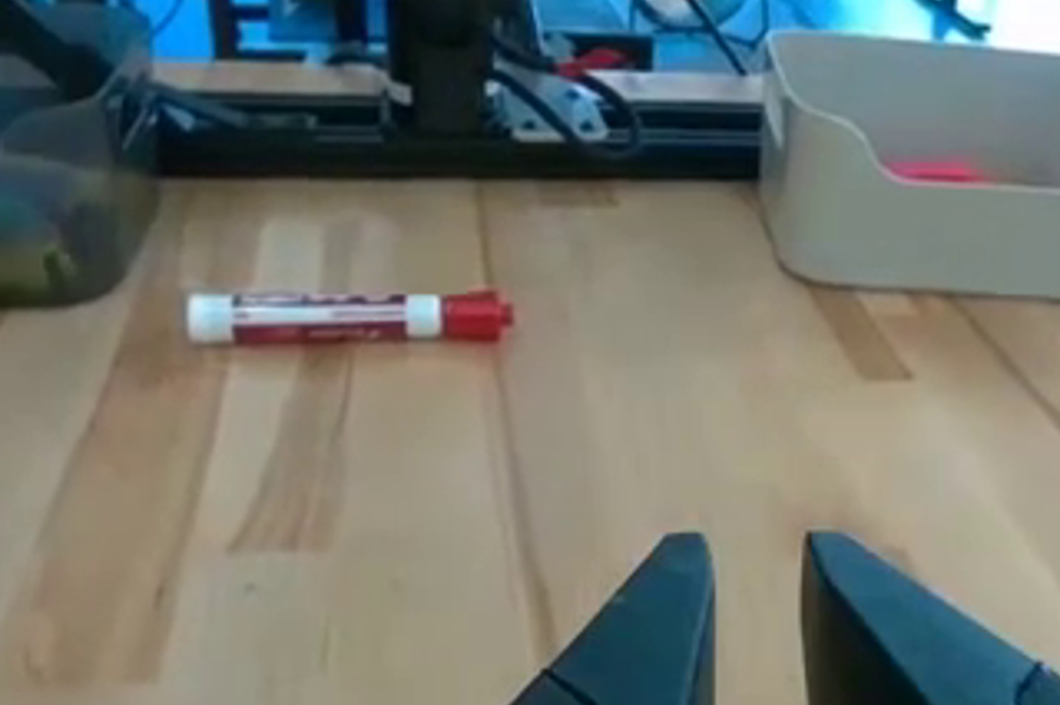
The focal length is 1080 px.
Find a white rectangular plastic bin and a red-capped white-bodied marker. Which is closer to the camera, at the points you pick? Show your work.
White rectangular plastic bin: pixel (1045, 233), depth ≈ 49.0 cm
Red-capped white-bodied marker: pixel (226, 316), depth ≈ 40.3 cm
Depths: 40.3 < 49.0
Closer to the camera: red-capped white-bodied marker
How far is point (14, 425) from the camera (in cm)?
35.9
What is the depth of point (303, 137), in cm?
53.6
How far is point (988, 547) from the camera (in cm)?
35.4
